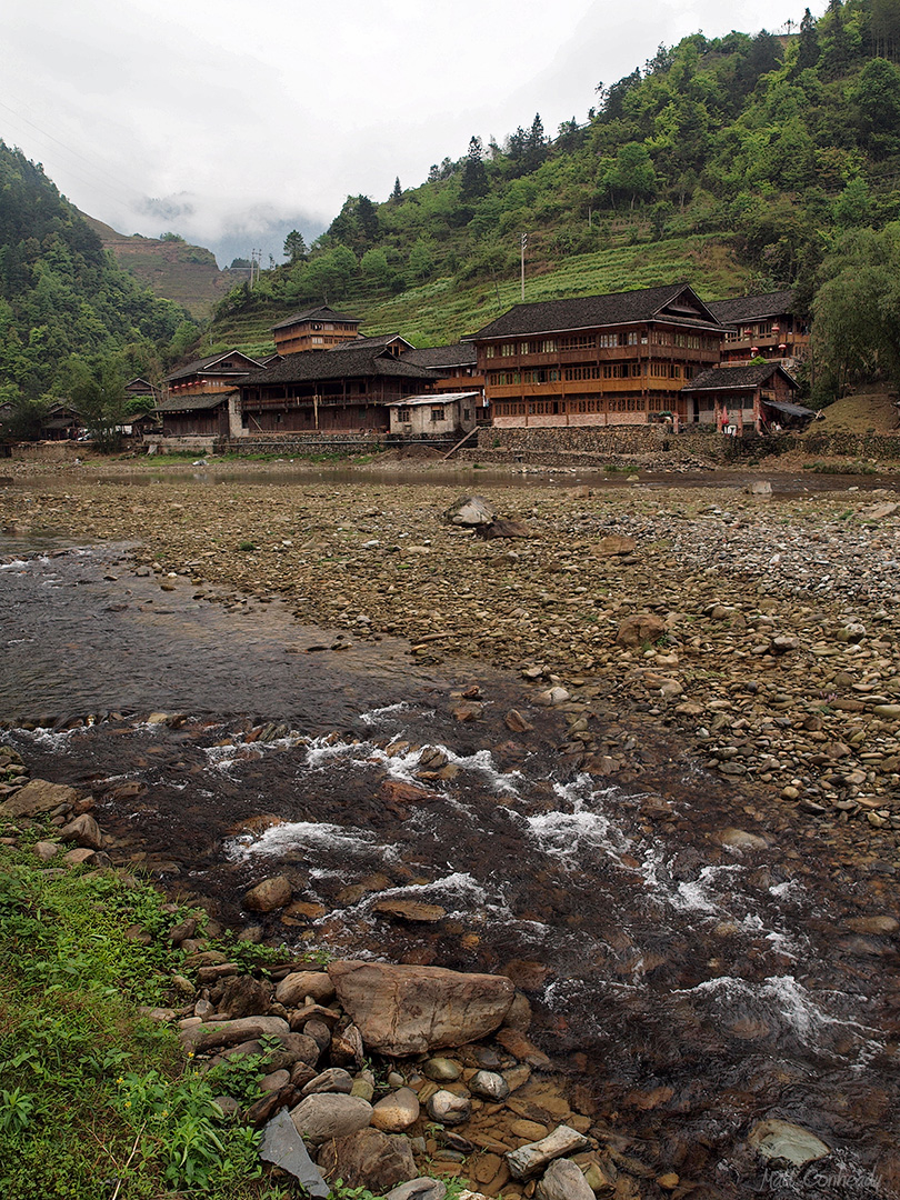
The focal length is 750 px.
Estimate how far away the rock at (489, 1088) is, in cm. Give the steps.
Endpoints: (471, 1078), (508, 1094)
Physical size: about 22.6 cm
Apparent size = sqrt((508 - 471)^2 + (1094 - 1078)^2) = 40 px
Distance from the camera = focal length * physical size / apparent size = 750 * 22.6 / 40 = 423.8 cm
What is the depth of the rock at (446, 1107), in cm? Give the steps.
Endpoints: (426, 1107), (471, 1107)
Physical size: about 24.3 cm
Apparent size = 471 - 426 = 45 px
Distance from the camera = focal length * physical size / apparent size = 750 * 24.3 / 45 = 405.0 cm
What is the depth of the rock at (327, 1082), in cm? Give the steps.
Endpoints: (301, 1089), (352, 1088)
Physical size: about 26.8 cm
Apparent size = sqrt((352 - 301)^2 + (1089 - 1088)^2) = 51 px
Distance from the camera = focal length * physical size / apparent size = 750 * 26.8 / 51 = 394.1 cm
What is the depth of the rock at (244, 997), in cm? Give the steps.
Endpoints: (217, 1005), (270, 1004)
Physical size: about 32.0 cm
Apparent size = sqrt((270 - 217)^2 + (1005 - 1004)^2) = 53 px
Distance from the camera = focal length * physical size / apparent size = 750 * 32.0 / 53 = 452.8 cm
